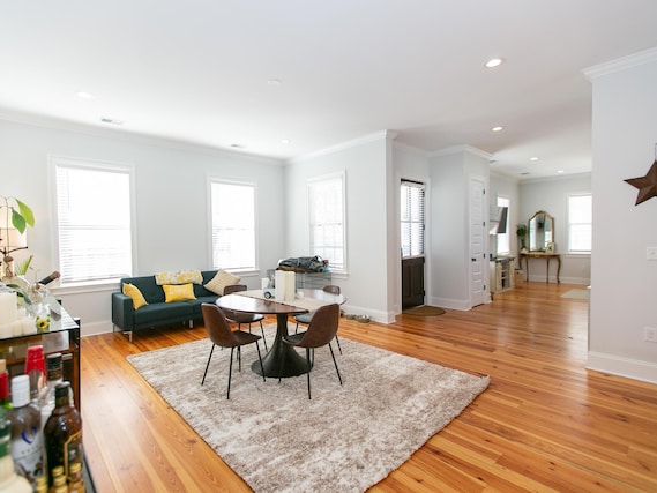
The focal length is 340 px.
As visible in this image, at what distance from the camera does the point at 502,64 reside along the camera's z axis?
10.3ft

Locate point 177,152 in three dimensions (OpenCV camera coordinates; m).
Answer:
(-2.41, -1.49, 5.37)

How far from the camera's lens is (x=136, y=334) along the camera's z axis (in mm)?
4666

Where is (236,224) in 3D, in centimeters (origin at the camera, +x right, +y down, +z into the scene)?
(-169, -40, 619)

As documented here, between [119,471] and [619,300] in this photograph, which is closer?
[119,471]

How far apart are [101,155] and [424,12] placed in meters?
4.44

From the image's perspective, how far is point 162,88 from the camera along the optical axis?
3397 millimetres

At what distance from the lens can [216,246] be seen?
5.92m

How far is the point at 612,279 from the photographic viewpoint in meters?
3.30

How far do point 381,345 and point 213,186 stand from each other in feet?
12.6

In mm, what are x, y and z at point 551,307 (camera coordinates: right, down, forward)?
(3978, 1096, 6335)

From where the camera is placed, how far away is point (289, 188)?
6.77m

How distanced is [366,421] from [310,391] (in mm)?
553

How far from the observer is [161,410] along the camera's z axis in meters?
2.64

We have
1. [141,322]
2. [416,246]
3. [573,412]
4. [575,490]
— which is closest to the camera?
[575,490]

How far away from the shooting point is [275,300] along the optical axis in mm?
3431

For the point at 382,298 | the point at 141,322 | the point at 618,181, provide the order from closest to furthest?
the point at 618,181 → the point at 141,322 → the point at 382,298

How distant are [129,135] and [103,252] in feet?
5.62

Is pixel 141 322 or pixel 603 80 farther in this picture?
pixel 141 322

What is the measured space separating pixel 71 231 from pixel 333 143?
399 cm

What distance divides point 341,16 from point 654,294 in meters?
3.48

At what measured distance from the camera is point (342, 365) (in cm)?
350

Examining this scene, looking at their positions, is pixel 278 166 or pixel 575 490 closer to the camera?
pixel 575 490
